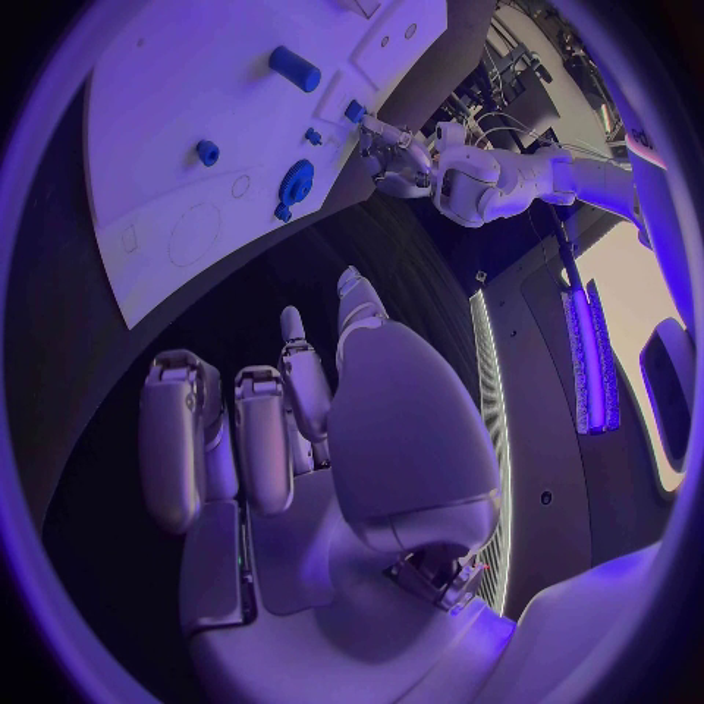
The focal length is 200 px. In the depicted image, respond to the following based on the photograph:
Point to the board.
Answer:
[145,220]

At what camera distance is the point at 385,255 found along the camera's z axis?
1287mm

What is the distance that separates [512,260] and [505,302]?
0.838m

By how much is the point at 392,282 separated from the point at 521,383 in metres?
1.331

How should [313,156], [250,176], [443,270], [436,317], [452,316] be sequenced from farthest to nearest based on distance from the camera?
1. [443,270]
2. [452,316]
3. [436,317]
4. [313,156]
5. [250,176]

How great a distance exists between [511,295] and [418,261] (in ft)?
4.708

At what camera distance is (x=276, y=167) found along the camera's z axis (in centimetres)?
18.8

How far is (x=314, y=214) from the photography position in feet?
1.367

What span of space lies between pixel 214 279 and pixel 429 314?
4.725 ft

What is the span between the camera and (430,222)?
2.319 meters

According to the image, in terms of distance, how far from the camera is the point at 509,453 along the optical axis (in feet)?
3.479

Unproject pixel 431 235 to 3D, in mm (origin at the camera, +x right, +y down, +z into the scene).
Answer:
(1156, -1264, 2361)

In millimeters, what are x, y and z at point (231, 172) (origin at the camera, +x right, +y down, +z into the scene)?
(-108, -134, 137)

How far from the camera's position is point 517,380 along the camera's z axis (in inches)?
52.66

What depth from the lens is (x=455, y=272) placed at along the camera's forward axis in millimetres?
2428

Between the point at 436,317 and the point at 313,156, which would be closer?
the point at 313,156

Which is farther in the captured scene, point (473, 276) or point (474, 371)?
point (473, 276)

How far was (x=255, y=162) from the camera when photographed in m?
0.154
